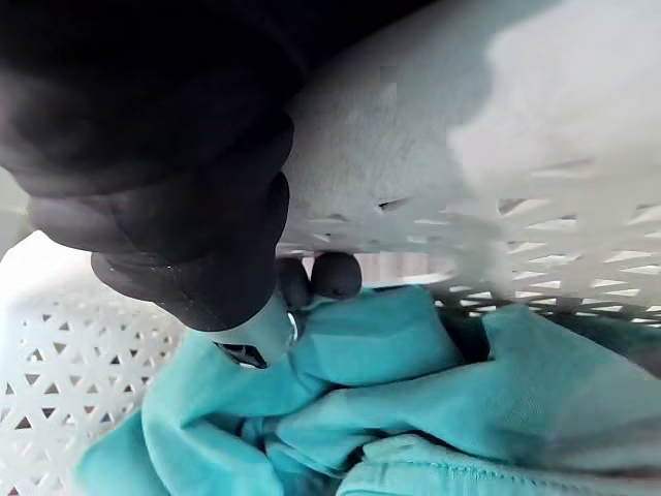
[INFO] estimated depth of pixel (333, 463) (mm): 118
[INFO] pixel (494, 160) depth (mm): 62
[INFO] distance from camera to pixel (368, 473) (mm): 104
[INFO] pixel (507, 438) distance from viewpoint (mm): 97
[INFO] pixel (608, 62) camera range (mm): 43
